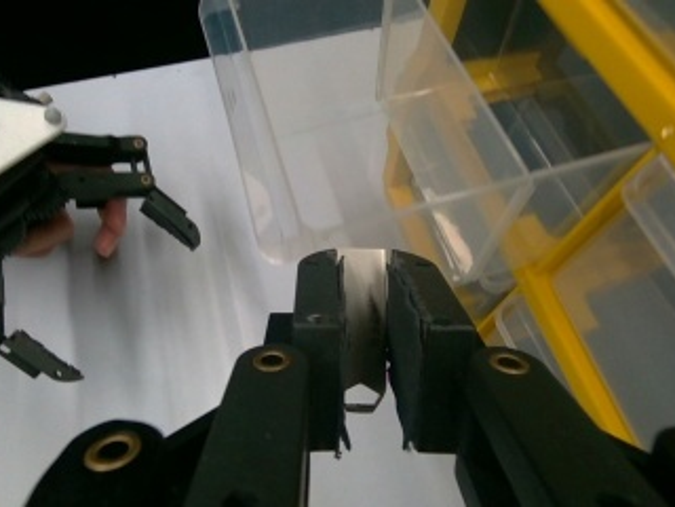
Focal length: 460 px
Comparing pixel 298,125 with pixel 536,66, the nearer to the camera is pixel 536,66.
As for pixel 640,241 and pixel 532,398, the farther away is pixel 640,241.
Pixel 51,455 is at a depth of 26.7 centimetres.
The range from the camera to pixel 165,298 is 31.8 centimetres.
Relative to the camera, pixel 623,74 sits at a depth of 13.5 centimetres.
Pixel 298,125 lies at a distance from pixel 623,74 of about 29.4 centimetres.
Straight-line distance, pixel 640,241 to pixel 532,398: 11.6 centimetres.
